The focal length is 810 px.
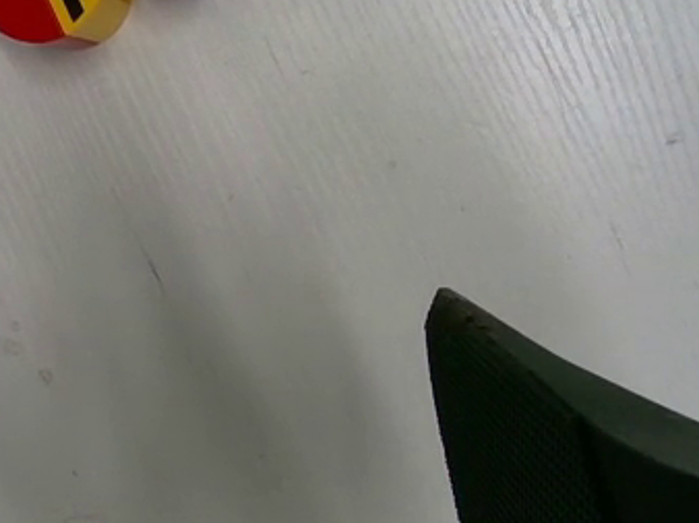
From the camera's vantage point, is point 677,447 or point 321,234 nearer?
point 677,447

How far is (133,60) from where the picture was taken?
0.786 feet

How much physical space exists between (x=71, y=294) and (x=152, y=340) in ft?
0.099

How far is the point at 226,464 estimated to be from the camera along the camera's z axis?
0.265 m

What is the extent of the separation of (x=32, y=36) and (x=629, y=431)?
18.3cm

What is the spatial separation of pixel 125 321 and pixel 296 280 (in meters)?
0.057

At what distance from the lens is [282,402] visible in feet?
0.855

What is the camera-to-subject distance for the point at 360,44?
0.785 feet

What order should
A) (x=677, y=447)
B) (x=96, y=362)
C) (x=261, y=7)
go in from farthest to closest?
(x=96, y=362) > (x=261, y=7) > (x=677, y=447)

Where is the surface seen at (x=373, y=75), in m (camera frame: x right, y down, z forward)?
(0.007, -0.055, 0.241)

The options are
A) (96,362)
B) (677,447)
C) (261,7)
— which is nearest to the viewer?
(677,447)

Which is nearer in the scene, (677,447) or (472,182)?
(677,447)

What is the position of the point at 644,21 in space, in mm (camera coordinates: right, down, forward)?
(83, -69, 239)

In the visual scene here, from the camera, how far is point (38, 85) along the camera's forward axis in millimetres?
241

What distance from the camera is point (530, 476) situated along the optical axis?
10.3cm

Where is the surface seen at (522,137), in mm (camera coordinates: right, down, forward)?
(50, -37, 245)

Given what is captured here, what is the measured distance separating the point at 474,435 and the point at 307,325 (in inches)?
5.28

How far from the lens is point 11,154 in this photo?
245 millimetres

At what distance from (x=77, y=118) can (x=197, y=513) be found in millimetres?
135

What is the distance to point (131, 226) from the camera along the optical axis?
0.818ft

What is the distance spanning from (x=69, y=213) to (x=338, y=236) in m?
0.085

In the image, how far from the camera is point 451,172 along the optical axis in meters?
0.247

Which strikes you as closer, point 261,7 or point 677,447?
point 677,447
